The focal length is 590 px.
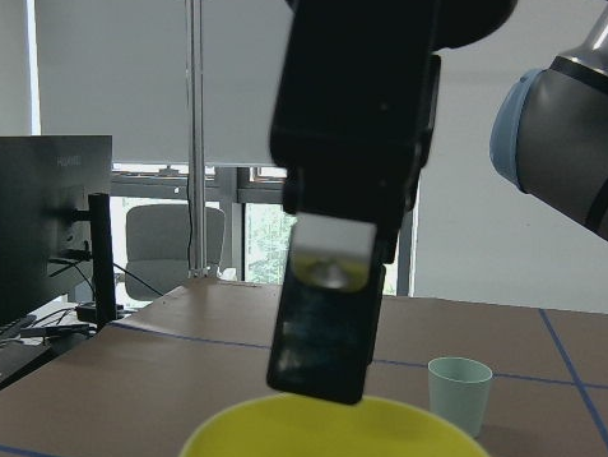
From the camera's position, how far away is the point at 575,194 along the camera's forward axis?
457mm

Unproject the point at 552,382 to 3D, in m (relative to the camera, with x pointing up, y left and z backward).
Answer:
(-0.233, -0.376, -0.903)

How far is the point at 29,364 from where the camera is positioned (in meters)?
1.001

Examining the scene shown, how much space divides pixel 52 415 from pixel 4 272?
12.74 inches

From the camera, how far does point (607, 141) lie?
437 millimetres

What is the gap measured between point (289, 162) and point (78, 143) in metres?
1.198

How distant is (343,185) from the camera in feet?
0.415

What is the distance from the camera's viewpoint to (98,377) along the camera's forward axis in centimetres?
86.5

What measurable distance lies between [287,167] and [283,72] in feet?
0.067

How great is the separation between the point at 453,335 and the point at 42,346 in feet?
2.505

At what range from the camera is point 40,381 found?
843 mm

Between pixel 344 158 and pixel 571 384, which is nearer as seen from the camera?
pixel 344 158

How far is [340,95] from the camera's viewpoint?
0.124m

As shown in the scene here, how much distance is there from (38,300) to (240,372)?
0.443m

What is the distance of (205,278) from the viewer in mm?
1423

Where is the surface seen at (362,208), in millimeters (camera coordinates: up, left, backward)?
(4, -13, -128)

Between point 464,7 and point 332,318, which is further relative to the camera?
point 464,7

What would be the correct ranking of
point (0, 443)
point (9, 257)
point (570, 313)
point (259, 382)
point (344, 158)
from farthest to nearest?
point (570, 313) → point (9, 257) → point (259, 382) → point (0, 443) → point (344, 158)

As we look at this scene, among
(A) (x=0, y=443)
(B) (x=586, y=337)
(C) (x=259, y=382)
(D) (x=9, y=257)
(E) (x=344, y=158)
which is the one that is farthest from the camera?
(B) (x=586, y=337)

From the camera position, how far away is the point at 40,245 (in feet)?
3.502

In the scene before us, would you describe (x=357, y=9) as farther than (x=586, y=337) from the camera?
No

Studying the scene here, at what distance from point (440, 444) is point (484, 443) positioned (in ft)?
1.914

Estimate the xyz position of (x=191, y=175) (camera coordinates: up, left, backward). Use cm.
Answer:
(12.6, 26.7, -140.3)
